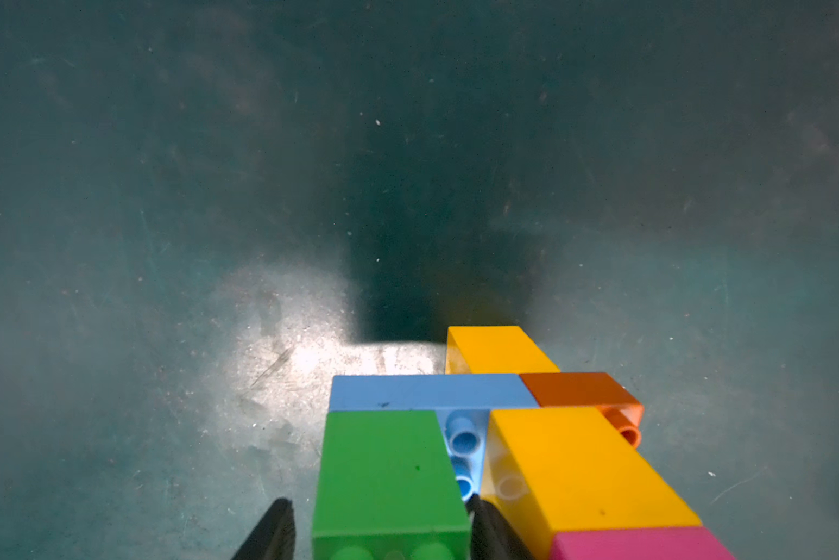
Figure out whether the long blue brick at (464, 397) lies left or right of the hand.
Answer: right
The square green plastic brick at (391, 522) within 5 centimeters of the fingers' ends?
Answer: yes
